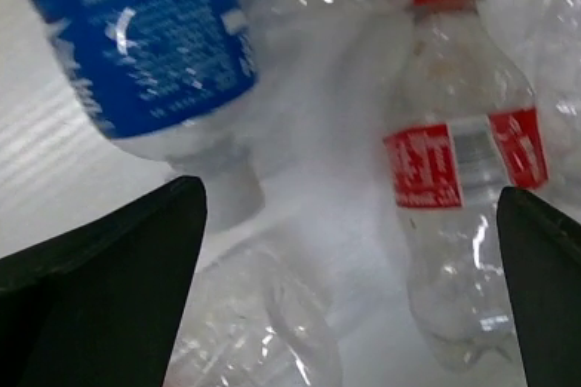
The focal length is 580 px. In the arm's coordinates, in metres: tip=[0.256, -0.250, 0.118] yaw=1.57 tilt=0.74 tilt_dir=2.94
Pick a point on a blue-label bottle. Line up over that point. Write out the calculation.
Blue-label bottle: pixel (143, 36)
Going straight down, the gripper lands at: (315, 130)
Offset right in the image ≈ -0.056 m
Offset up in the image ≈ 0.040 m
Image right, in the arm's axes = (cos(yaw), sin(yaw)) = (cos(1.57), sin(1.57)) = (0.001, 1.000)
Image up, in the arm's axes = (-sin(yaw), cos(yaw)) = (-1.000, 0.001)
Move = offset right × image right + offset up × image up = -0.056 × (0.001, 1.000) + 0.040 × (-1.000, 0.001) = (-0.040, -0.056) m
Goal = tip + move = (0.256, -0.250) + (-0.040, -0.056) = (0.216, -0.306) m
Length of the move = √((-0.040)² + (-0.056)²) = 0.069 m
Lined up already (within 0.02 m)? 0.069 ≥ 0.02, so no
